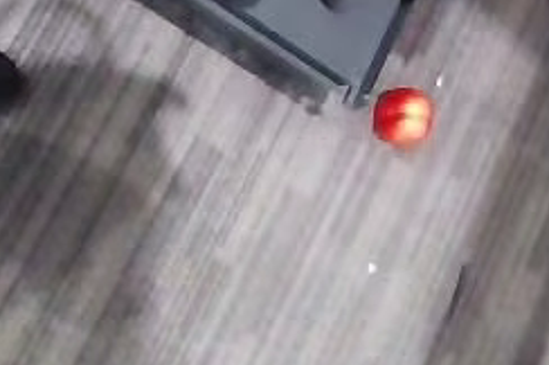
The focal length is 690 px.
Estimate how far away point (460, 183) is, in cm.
76.8
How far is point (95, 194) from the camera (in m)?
0.593
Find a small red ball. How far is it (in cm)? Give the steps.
Position in the image: (403, 107)
Opposite edges: (372, 118), (433, 118)
Size in pixels = 433 - 372 = 61 px
Real size ≈ 6.0 cm
Depth = focal length × real size / size in pixels = 690 × 6.0 / 61 = 67.9 cm
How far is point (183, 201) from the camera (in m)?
0.628
